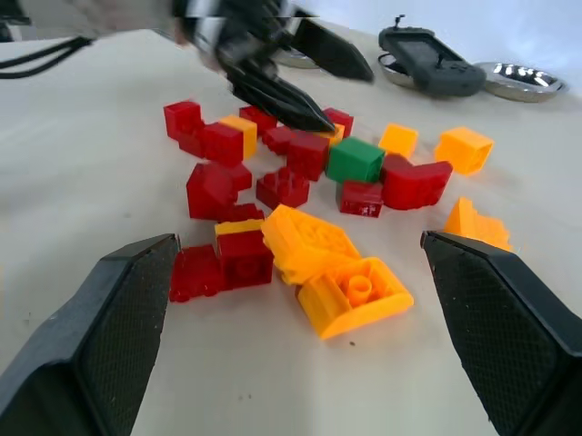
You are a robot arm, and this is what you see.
Tell me the width of the green block in the real world. Give it in centimetres. Reply in plain English.
To grasp the green block, the gripper must open about 4.4 centimeters.

i need the depth for the green block
Give it in centimetres. Reply in plain English.
The green block appears at a camera distance of 29.8 centimeters.

